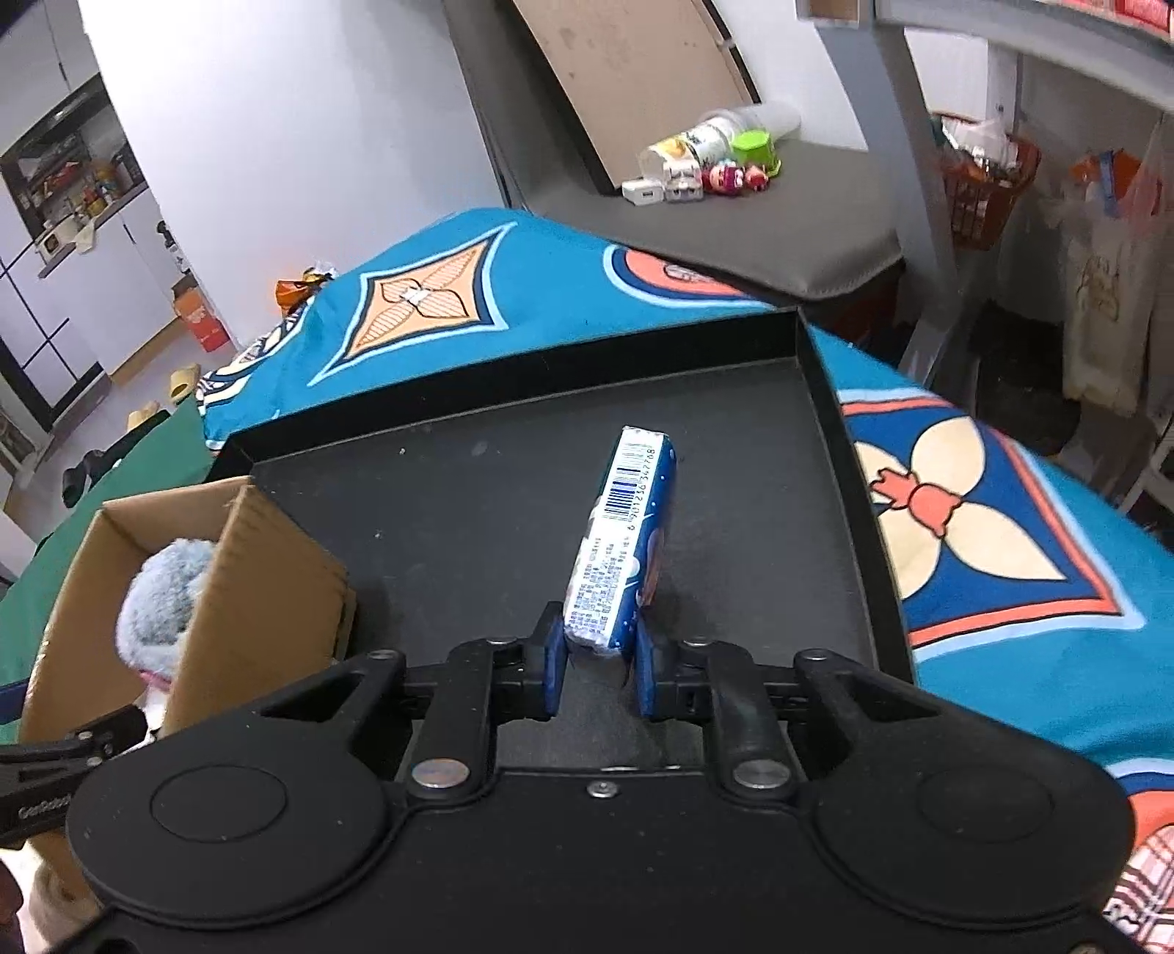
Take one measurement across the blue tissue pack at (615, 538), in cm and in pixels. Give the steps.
Physical span ≈ 1.8 cm
Edges: (587, 530), (654, 551)
Apparent span = √((654 - 587)² + (551 - 530)²) = 70 px
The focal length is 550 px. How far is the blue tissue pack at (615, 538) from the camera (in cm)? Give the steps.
Distance = focal length · physical span / apparent span = 550 · 1.8 / 70 = 14.1 cm
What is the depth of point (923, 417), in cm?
25.2
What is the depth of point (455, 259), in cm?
49.3
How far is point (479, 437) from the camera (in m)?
0.315
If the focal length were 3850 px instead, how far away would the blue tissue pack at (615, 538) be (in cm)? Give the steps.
Distance = focal length · physical span / apparent span = 3850 · 1.8 / 70 = 99.0 cm
